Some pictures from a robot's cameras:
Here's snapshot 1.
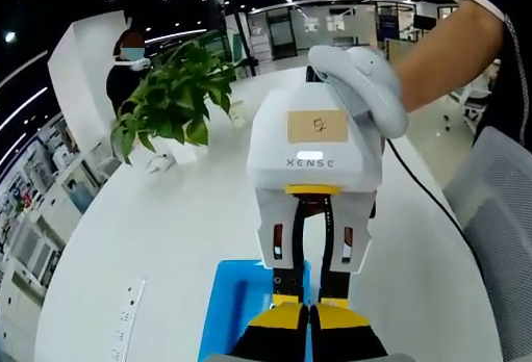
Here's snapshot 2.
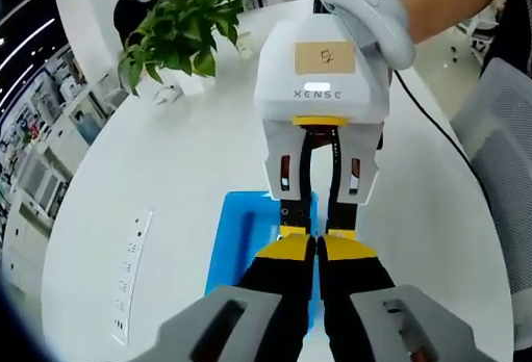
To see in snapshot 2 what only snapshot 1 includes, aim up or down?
up
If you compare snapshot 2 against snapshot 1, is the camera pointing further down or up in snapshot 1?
up
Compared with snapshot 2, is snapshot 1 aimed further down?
no
